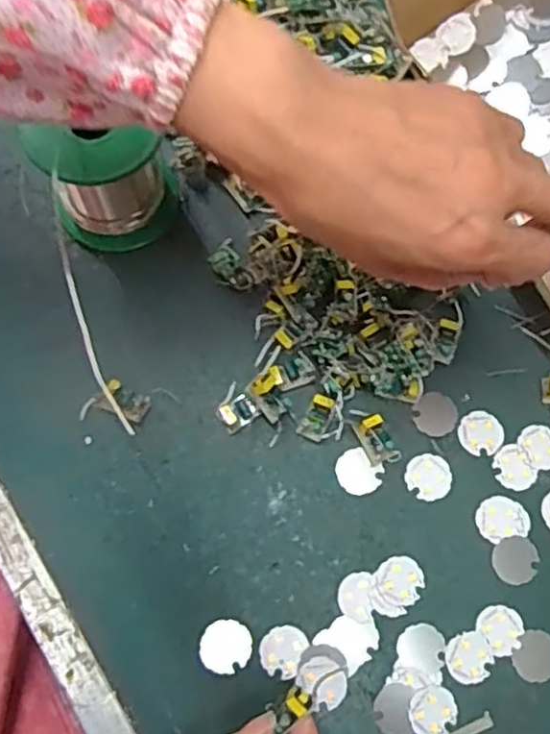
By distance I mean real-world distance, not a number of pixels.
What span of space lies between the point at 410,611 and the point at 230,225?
0.237m

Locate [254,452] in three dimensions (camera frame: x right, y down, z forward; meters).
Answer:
(-0.011, 0.046, 0.376)

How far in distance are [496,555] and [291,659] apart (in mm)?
118

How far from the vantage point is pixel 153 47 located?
0.227m

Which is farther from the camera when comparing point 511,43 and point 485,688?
point 511,43

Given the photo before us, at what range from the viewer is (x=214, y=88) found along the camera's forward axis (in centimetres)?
23.7

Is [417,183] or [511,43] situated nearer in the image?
[417,183]

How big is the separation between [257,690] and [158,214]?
0.867ft

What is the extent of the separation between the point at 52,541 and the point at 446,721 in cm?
21.6

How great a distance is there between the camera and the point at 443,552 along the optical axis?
1.172 feet

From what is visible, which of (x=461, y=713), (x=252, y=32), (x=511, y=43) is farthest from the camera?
(x=511, y=43)

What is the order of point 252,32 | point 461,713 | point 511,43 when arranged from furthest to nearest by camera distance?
point 511,43, point 461,713, point 252,32

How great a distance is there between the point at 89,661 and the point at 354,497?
15.5 cm

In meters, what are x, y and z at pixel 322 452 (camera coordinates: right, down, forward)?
(0.026, 0.046, 0.375)

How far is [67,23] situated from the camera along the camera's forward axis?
214 millimetres

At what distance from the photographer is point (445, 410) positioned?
0.383 metres

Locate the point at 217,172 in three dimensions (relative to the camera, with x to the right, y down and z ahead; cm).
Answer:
(-3.3, -11.4, 42.2)

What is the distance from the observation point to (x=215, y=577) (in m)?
0.356

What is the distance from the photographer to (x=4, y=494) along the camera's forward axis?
0.368 metres

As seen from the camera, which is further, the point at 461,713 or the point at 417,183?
the point at 461,713

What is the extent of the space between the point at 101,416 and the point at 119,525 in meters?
0.059

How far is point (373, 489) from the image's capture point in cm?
36.9

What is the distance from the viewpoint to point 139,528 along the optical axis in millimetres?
364
